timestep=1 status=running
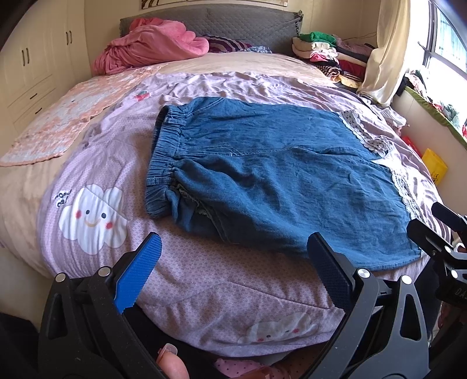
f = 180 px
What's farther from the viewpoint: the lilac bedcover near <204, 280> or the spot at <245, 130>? the spot at <245, 130>
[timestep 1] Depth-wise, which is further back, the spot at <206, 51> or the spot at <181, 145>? the spot at <206, 51>
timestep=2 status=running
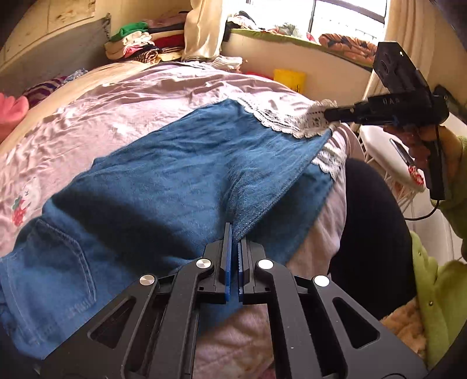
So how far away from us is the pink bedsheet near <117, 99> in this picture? roughly 32.9 centimetres
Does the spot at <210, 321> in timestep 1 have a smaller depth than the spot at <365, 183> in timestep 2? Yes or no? yes
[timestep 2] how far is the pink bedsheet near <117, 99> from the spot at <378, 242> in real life roughly 57.4 centimetres
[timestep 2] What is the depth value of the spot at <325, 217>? roughly 19.2 centimetres
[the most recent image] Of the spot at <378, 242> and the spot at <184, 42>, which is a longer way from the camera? the spot at <184, 42>
